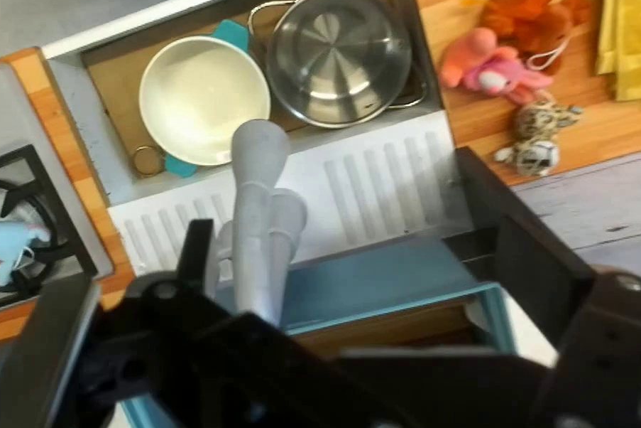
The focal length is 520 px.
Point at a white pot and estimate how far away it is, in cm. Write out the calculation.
Location: (202, 100)
Endpoints: (146, 129), (262, 71)
Size in the image = √((262 - 146)² + (129 - 71)²) = 130 px
True size ≈ 12.5 cm
Depth = focal length · true size / size in the image = 520 · 12.5 / 130 = 50.0 cm
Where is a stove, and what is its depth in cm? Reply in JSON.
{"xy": [4, 108], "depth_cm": 47.0}
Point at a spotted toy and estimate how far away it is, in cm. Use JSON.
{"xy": [536, 134], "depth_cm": 40.7}
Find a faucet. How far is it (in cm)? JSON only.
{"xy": [254, 227], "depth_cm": 28.4}
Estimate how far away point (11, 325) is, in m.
0.560
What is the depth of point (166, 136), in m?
0.519
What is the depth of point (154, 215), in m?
0.505
